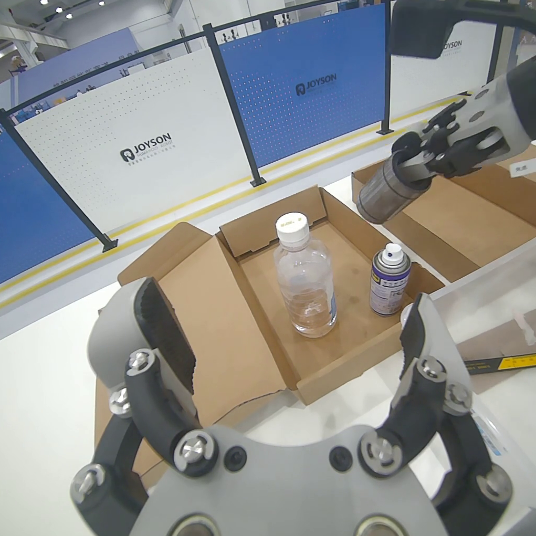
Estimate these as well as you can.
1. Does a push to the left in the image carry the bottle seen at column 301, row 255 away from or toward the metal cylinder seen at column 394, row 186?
Away from.
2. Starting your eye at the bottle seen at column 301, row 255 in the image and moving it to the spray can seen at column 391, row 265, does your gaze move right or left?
Right.
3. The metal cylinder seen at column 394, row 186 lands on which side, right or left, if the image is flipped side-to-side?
Left.
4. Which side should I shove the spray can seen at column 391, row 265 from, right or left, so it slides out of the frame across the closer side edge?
Left.
